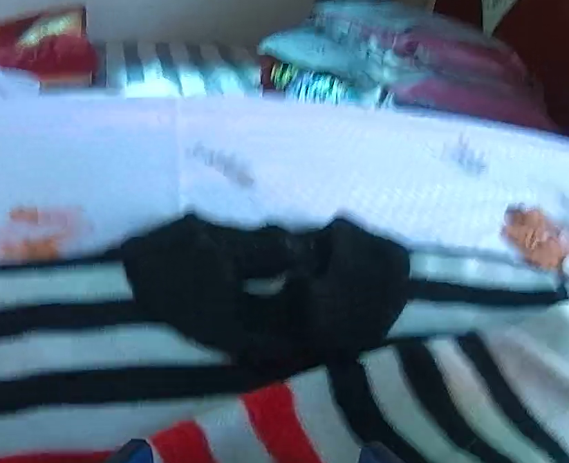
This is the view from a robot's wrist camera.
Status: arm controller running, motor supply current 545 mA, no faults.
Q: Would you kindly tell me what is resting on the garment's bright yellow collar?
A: The collar is black, not yellow.
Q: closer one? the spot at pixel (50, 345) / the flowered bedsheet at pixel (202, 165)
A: The spot at pixel (50, 345).
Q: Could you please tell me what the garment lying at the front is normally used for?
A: It is normally worn on the upper body as clothing.
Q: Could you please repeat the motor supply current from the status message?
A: The motor supply current is 545 mA.
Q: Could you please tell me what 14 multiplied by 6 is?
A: 14 multiplied by 6 is 84.
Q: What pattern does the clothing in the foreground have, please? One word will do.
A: Striped
